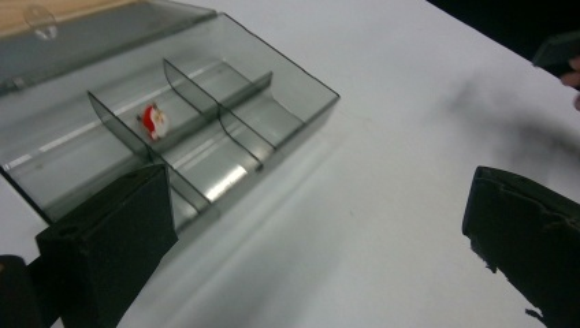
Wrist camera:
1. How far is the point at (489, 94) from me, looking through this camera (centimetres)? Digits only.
36.4
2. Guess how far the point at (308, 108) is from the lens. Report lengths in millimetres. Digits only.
245
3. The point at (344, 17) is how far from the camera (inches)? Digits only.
15.0
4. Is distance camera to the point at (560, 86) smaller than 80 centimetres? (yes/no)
Yes.
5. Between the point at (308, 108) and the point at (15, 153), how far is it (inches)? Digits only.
7.7
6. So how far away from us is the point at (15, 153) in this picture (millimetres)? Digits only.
174
